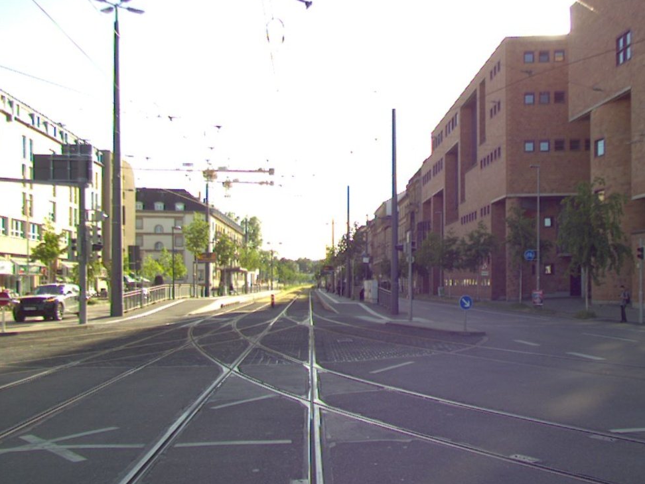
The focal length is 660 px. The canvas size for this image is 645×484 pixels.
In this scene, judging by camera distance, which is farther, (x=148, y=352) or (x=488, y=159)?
(x=488, y=159)

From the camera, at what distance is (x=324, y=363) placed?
10.9 m

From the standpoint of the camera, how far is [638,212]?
4042cm

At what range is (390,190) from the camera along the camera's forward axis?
32137 millimetres

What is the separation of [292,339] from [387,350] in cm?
358

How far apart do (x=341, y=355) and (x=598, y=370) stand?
14.6 ft

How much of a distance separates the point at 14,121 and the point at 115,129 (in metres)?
41.0

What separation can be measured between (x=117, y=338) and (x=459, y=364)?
30.5 feet

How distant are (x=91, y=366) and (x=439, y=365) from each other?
17.8ft

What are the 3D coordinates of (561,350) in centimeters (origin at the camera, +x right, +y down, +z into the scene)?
(463, 205, 1240)

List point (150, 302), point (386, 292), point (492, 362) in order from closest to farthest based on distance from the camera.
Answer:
point (492, 362) → point (386, 292) → point (150, 302)

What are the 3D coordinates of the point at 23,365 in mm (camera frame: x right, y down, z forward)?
(-4705, 1911, 10903)

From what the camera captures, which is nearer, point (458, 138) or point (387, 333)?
point (387, 333)

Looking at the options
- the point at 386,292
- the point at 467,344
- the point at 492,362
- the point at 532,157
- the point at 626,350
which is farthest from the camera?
the point at 532,157

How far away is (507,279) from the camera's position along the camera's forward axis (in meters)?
53.1

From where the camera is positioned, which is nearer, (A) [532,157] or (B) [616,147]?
(B) [616,147]

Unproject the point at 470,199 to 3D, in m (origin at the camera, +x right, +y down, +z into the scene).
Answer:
(14.91, -4.12, 65.63)

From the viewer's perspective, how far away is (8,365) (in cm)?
1083

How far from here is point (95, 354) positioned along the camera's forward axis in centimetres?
1230

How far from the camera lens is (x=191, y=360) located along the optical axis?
11098mm

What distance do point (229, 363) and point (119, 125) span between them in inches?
931

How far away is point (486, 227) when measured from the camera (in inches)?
2064

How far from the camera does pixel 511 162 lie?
53.1 meters
